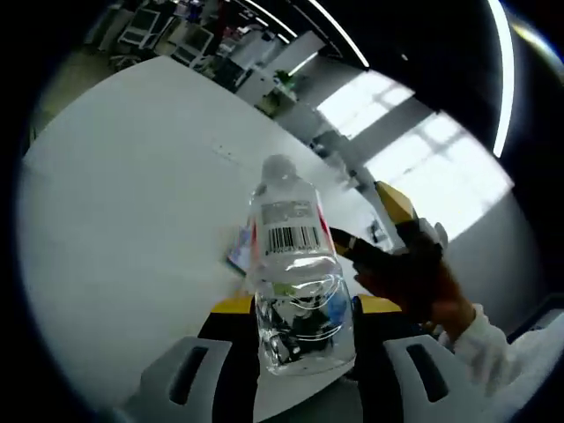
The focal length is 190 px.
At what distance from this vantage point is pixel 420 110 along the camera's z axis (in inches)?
89.78

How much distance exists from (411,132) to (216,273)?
3.181 meters

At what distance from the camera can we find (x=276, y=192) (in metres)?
0.120

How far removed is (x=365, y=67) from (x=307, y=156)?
4276mm

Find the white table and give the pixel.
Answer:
(122,203)

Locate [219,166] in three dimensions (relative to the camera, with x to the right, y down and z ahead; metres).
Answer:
(-0.197, -0.127, 0.417)

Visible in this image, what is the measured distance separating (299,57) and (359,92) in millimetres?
2297

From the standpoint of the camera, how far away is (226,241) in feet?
1.046

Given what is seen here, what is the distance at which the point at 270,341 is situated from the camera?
0.078 meters

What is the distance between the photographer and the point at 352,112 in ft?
10.672

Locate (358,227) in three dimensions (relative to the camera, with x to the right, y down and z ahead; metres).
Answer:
(0.331, 0.056, 1.030)

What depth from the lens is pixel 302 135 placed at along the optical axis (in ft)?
6.997

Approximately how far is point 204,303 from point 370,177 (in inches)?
111.97

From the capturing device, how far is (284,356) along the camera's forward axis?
73 mm

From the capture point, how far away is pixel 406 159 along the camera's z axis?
2.373 m

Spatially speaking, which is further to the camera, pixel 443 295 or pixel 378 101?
pixel 378 101

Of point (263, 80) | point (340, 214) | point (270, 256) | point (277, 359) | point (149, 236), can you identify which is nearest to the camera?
point (277, 359)

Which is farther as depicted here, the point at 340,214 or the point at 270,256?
the point at 340,214
